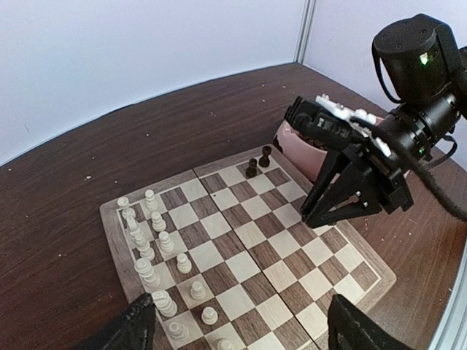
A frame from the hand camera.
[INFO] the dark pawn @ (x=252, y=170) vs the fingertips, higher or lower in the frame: higher
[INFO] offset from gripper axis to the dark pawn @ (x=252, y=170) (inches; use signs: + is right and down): (0.5, 1.6)
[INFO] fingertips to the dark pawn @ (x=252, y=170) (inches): 10.3
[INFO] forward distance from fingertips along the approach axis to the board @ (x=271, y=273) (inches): 5.1
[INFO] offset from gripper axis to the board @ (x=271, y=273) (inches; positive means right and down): (1.3, 4.3)
